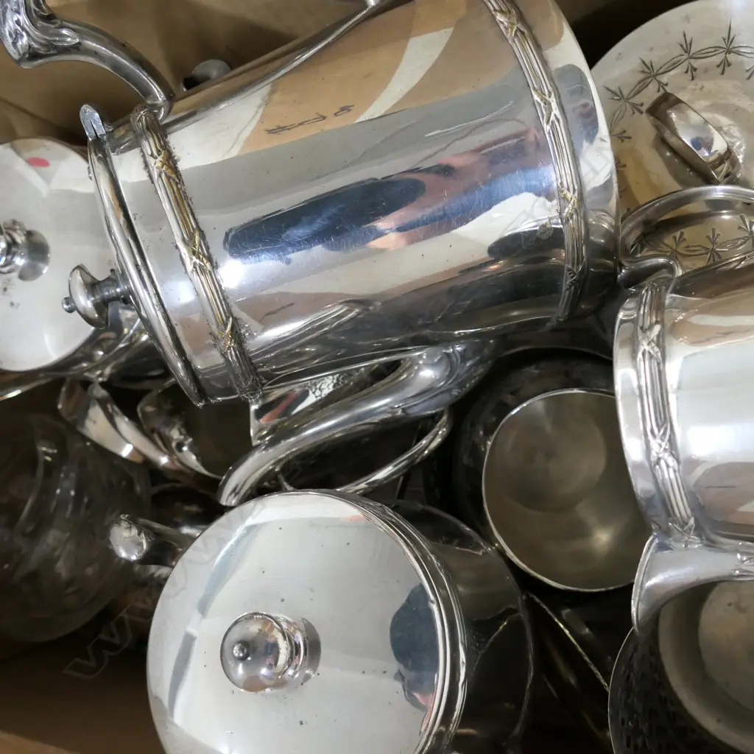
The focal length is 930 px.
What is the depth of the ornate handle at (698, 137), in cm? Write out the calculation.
Edge pixels: (653, 101), (734, 182)
Real size: about 5.6 cm
Size in the image = sqrt((734 - 653)^2 + (182 - 101)^2) = 115 px
Distance = focal length * real size / size in the image = 930 * 5.6 / 115 = 45.3 cm
